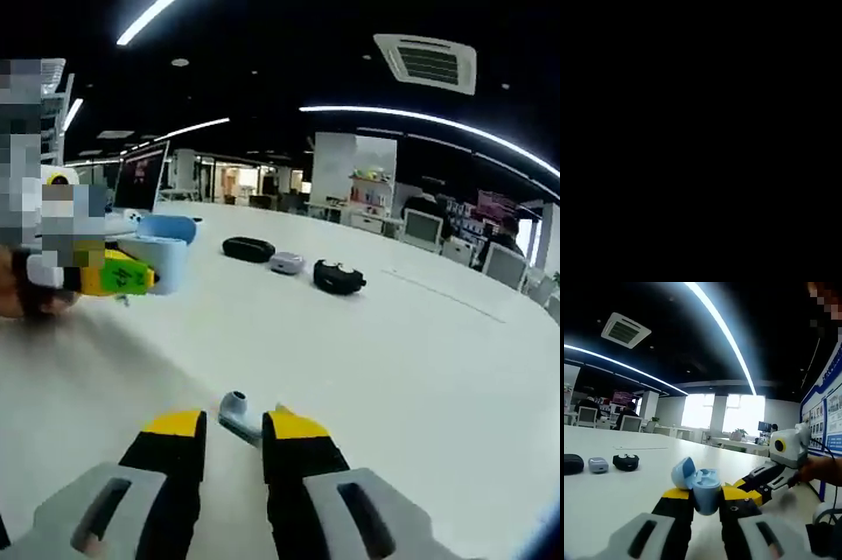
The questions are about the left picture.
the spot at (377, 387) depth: 15.9 cm
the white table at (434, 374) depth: 17.8 cm
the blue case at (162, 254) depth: 12.2 cm
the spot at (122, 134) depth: 389.0 cm
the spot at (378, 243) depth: 75.3 cm
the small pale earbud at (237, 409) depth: 11.9 cm
